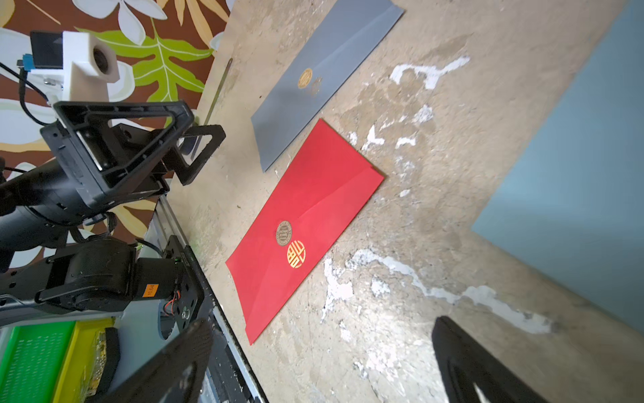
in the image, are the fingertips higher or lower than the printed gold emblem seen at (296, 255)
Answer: The fingertips are lower in the image.
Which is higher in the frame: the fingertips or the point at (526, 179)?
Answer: In the frame, the point at (526, 179) appears higher than the fingertips.
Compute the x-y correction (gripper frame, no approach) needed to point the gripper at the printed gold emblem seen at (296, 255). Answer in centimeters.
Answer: Move 2.6 cm left and 6.1 cm down.
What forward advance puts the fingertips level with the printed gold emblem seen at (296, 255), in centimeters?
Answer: 12.0 cm more.
